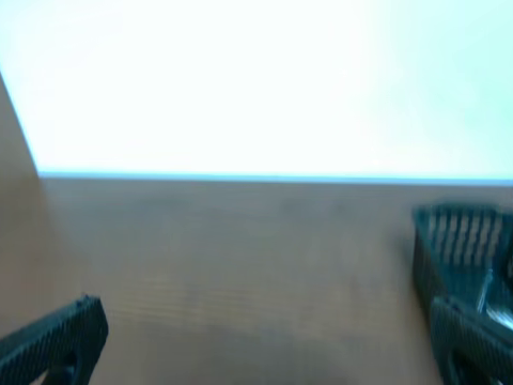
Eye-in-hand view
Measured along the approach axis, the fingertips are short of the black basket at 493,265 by 0.259 metres.
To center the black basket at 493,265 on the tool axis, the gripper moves 0.274 metres right and 0.185 metres down.
